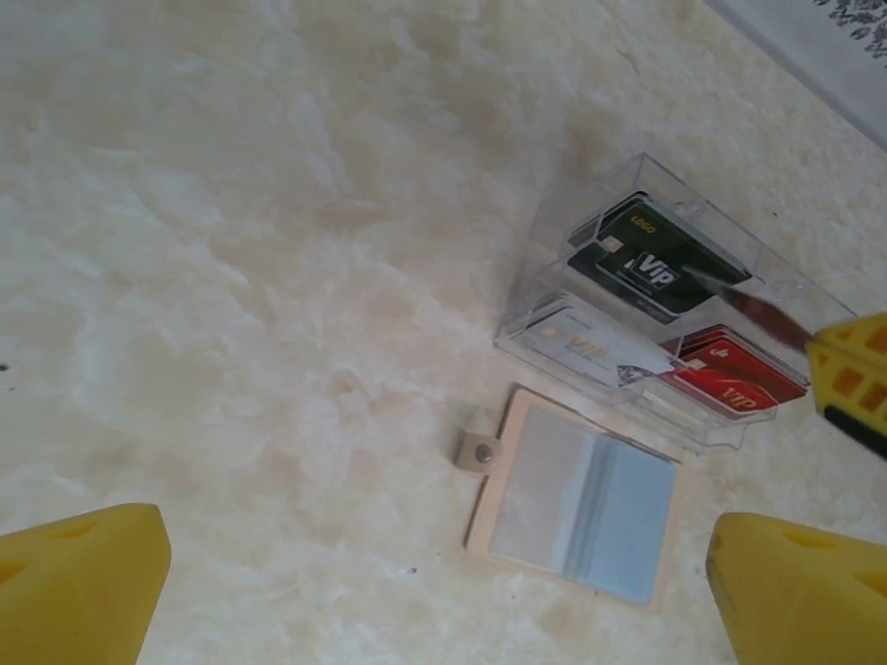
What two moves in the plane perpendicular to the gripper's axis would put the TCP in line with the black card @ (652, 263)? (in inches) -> It's 4.8 in right and 1.1 in down.
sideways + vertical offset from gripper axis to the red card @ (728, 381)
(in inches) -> Go 7.6 in right and 4.4 in down.
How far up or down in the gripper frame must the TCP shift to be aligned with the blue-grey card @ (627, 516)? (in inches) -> It's 7.6 in down in the gripper's frame.
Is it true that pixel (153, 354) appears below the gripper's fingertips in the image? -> No.
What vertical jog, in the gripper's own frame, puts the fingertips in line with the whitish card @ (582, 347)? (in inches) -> The gripper should go 3.2 in down.
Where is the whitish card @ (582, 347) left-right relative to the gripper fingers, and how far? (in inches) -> Probably 3.5 in right.
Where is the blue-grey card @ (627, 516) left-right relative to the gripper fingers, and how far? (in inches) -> Probably 5.0 in right.
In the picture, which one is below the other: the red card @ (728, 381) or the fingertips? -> The fingertips appear below the red card @ (728, 381) in the picture.
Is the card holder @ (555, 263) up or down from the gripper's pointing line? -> You'd move down.
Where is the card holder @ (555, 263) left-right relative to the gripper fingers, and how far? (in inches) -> Probably 2.7 in right.
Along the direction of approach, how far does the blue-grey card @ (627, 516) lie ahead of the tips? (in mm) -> The blue-grey card @ (627, 516): 204 mm.
